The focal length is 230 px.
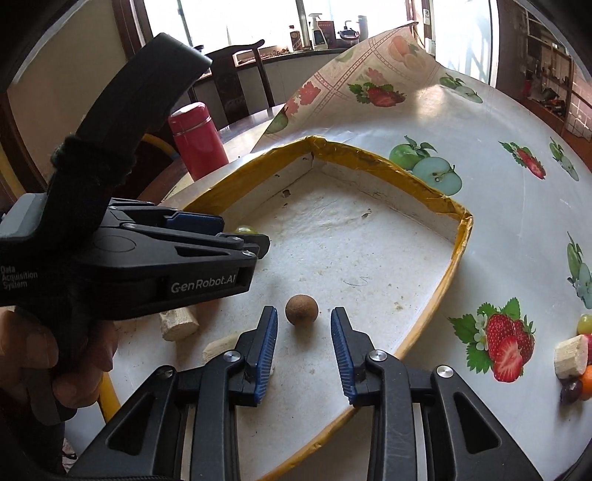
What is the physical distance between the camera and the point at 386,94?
283 mm

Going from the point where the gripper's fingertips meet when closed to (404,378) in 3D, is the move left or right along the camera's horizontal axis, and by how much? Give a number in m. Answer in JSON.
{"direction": "right", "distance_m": 0.034}

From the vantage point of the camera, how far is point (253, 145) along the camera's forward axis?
40.5cm

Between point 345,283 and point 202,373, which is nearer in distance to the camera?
point 202,373

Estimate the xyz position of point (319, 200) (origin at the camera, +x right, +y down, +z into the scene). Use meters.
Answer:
(0.017, -0.054, 0.219)

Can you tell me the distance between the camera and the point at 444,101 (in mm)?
251

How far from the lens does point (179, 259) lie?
0.069 m

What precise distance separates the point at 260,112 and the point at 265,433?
0.691 metres

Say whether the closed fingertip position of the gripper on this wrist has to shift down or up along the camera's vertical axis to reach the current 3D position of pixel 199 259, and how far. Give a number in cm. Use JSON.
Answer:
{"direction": "up", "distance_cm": 3.5}

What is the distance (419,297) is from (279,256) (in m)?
0.116

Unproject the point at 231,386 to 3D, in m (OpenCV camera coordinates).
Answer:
(-0.024, 0.045, 0.066)

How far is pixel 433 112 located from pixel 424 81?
0.110 metres

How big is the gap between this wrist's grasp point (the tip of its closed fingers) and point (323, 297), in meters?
0.036

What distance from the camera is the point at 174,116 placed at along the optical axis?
245 mm

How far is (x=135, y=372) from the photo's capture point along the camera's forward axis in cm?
13.7

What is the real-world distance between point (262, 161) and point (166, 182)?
0.313 meters

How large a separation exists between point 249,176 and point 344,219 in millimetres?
98

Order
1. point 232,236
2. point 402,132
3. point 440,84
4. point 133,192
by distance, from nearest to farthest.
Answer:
point 232,236 < point 402,132 < point 440,84 < point 133,192

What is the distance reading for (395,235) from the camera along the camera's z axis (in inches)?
7.25

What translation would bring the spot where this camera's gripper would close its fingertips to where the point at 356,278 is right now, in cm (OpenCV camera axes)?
(4.0, -1.9, 3.8)

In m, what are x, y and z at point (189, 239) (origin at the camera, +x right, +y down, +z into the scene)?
(-0.048, -0.007, 0.089)

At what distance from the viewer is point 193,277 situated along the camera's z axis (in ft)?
0.242

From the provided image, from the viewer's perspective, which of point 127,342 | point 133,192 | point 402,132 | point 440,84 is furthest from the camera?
point 133,192

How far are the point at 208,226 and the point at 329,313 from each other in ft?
0.387

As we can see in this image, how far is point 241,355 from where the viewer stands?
0.079 metres

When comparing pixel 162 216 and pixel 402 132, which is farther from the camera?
pixel 402 132
